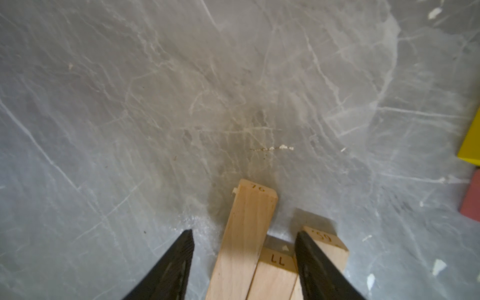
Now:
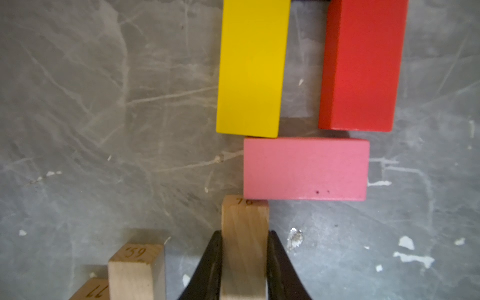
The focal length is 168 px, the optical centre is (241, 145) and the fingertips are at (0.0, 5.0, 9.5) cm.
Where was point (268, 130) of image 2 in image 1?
out of view
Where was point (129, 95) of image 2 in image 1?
[383, 101]
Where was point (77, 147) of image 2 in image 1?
[318, 131]
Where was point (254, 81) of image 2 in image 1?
out of view
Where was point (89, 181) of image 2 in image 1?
[316, 164]
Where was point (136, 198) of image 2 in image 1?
[354, 191]
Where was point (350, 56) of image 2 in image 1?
out of view
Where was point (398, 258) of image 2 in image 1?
out of view
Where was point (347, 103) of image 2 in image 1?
out of view
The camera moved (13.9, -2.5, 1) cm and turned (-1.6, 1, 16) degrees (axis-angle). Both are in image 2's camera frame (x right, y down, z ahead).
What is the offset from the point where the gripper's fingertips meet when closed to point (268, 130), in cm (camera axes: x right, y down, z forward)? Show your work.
Same point in image 1: out of view, so can't triangulate
Depth by eye ≈ 8.0 cm
Right of the camera = (x - centre x) * depth / focal length = (268 - 241) * 8.0 / 168 = 1.3 cm
Down from the camera = (y - centre y) * depth / focal length = (130 - 145) * 8.0 / 168 = -0.7 cm
Offset = (right, down, depth) - fingertips = (1.3, -0.7, 8.0) - (0.0, 5.0, 9.5) = (1.3, -5.7, -1.5) cm
Is that point where the fingertips would close? no
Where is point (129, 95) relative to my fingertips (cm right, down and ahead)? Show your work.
Same point in image 1: (383, 101)
Lens distortion: small
Without the rotation = (383, 101) rotated by (1.6, -1, -16) degrees = (361, 60)
Parallax in x = 361 - 129 = 232 px
Pixels from centre = 361 - 241 = 120 px
Depth = (focal length * move right - pixels from centre * move ahead) / parallax = (168 * 13.9 - 120 * 1) / 232 = (2335.2 - 120) / 232 = 2215.2 / 232 = 9.5 cm
Right of the camera = (x - centre x) * depth / focal length = (129 - 241) * 9.5 / 168 = -6.3 cm
Down from the camera = (y - centre y) * depth / focal length = (95 - 145) * 9.5 / 168 = -2.8 cm
Offset = (right, down, depth) - fingertips = (-6.3, -2.8, 9.5) - (0.0, 5.0, 9.5) = (-6.3, -7.8, 0.0) cm
Is that point where the fingertips would close? no
